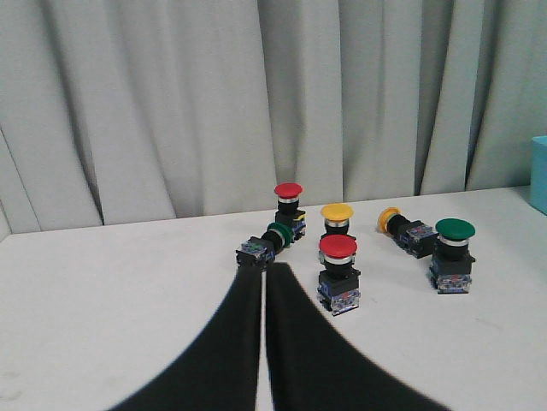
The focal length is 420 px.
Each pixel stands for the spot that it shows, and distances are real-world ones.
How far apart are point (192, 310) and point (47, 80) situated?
365 mm

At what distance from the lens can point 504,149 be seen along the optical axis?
665 millimetres

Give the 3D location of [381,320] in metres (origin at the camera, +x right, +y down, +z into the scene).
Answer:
(0.108, 0.134, 0.421)

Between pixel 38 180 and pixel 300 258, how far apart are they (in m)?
0.40

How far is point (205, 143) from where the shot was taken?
0.62 m

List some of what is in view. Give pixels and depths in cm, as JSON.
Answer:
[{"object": "toppled green button", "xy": [267, 242], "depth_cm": 51.8}, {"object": "upright green button", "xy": [453, 253], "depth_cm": 43.5}, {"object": "upright yellow button", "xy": [335, 219], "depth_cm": 47.8}]

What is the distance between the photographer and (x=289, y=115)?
0.63 metres

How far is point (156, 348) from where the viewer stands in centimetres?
40.7

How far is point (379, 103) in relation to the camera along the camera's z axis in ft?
2.02

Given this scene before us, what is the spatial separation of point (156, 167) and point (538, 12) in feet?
1.90

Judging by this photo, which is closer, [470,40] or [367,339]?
[367,339]

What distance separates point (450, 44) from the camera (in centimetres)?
58.2

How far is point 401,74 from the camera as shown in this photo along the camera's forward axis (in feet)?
1.96

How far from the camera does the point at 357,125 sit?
643 mm

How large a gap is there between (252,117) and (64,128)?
26.5cm

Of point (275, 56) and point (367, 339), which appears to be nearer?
point (367, 339)

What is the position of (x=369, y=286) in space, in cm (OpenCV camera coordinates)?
(10.8, 11.2, 47.3)
